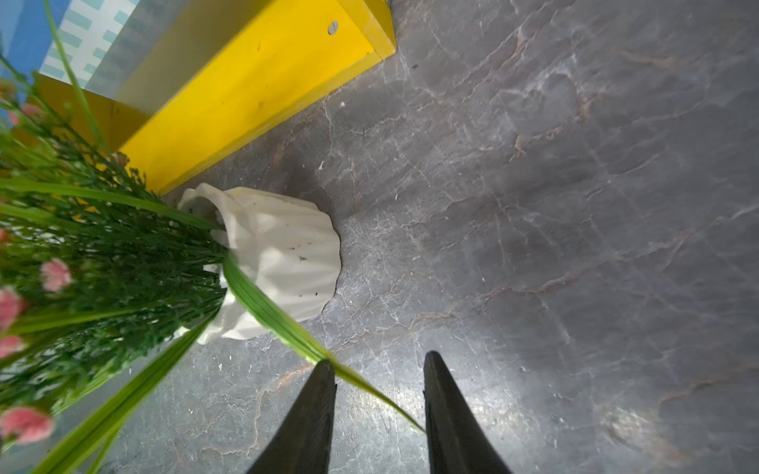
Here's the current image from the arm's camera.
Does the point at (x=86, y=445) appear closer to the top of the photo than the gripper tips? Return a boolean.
false

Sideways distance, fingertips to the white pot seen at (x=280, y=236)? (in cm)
left: 6

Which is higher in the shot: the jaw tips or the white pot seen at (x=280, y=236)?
the white pot seen at (x=280, y=236)

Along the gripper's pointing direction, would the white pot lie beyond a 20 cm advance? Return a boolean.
false

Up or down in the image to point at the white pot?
up

